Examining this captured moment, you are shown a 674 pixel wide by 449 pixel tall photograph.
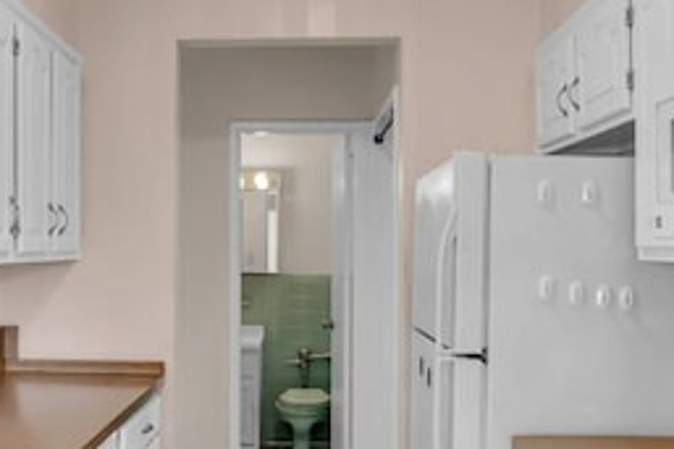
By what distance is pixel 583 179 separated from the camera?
2.29 metres

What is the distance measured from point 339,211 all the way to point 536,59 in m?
1.69

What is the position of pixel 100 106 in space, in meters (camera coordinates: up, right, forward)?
(0.44, -0.90, 3.25)

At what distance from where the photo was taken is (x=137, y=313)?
10.5 ft

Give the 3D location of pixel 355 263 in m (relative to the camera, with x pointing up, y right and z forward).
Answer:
(-0.20, 0.08, 4.27)

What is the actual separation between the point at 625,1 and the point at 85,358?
7.17 ft

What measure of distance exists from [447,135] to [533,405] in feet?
4.19

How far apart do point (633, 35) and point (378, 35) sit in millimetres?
1239

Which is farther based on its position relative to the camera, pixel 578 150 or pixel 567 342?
pixel 578 150

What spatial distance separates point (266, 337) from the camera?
5.64 meters

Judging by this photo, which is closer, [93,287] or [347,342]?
[93,287]

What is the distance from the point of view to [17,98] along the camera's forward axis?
2.41 metres

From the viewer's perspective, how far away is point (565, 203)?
2.28 metres

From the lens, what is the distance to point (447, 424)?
2418 mm

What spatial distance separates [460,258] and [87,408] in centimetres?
113

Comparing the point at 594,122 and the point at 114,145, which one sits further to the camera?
the point at 114,145

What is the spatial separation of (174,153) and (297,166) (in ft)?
8.40

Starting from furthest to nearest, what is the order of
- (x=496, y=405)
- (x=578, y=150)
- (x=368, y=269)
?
(x=368, y=269)
(x=578, y=150)
(x=496, y=405)

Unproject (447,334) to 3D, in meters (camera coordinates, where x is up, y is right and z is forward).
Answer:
(-0.31, 0.30, 2.39)

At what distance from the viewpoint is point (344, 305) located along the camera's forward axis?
14.4 ft

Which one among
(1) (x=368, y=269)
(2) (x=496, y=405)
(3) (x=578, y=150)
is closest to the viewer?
(2) (x=496, y=405)

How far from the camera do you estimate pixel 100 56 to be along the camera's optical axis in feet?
10.7

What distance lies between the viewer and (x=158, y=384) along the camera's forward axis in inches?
120
